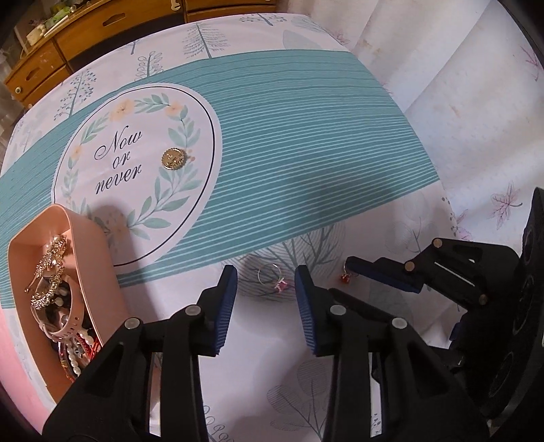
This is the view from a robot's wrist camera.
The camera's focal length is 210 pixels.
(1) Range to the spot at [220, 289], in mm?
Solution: 93 mm
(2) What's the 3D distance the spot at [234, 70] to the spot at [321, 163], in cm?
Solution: 14.7 cm
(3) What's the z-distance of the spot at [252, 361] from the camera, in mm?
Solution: 126 mm
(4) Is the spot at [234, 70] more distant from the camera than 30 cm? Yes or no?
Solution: no
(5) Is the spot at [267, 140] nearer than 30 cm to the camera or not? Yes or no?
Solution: yes
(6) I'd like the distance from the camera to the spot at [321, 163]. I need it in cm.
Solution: 17.2 cm
